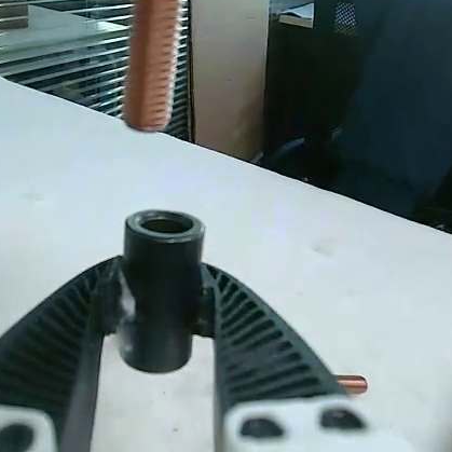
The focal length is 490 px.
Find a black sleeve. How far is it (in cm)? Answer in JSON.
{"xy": [163, 247], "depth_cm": 11.3}
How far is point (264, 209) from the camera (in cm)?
42.9
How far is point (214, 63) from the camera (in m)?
1.158
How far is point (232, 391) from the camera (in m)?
0.085
